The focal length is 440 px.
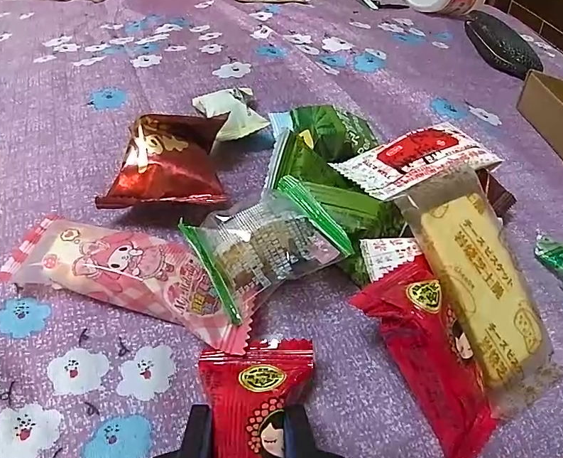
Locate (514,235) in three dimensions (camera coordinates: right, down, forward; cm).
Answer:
(12.2, -0.1, 20.7)

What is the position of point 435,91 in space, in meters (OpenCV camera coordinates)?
(0.118, -0.109, 0.311)

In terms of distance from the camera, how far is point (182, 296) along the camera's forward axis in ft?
0.44

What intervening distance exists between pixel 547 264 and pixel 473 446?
11.6 cm

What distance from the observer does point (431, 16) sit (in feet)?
1.64

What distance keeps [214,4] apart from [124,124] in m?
0.25

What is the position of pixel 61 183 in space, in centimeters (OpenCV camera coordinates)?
(-10.5, -2.5, 19.2)

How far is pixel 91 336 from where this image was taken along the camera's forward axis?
0.14m

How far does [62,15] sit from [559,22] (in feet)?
4.13

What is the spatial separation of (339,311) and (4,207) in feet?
0.52

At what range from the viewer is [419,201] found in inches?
5.88

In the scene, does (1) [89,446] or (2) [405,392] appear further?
(2) [405,392]

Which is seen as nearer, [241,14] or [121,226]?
[121,226]

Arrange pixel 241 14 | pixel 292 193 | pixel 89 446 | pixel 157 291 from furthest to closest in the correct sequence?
pixel 241 14 > pixel 292 193 > pixel 157 291 > pixel 89 446

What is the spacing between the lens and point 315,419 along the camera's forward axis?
0.415 ft

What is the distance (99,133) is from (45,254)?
0.11m

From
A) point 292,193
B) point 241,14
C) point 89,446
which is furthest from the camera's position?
point 241,14

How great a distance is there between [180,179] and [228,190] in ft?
0.11

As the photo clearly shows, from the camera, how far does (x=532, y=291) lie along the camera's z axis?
0.584ft

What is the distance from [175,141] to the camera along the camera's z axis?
0.577 ft

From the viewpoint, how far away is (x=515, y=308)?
0.14m

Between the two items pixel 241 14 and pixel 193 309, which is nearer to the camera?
pixel 193 309

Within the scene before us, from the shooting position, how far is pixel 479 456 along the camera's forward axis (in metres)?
0.12
